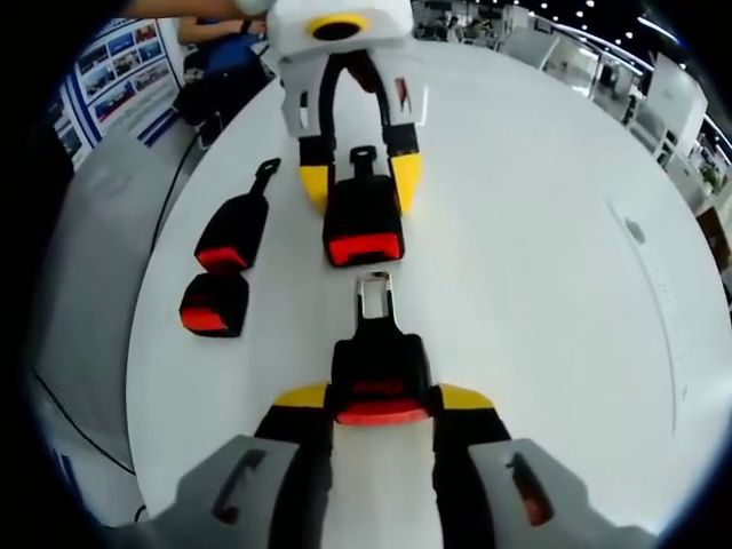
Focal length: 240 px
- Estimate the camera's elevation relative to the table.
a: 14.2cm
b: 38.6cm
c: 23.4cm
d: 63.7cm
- a
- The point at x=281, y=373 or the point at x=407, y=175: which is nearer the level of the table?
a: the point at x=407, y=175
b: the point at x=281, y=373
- b
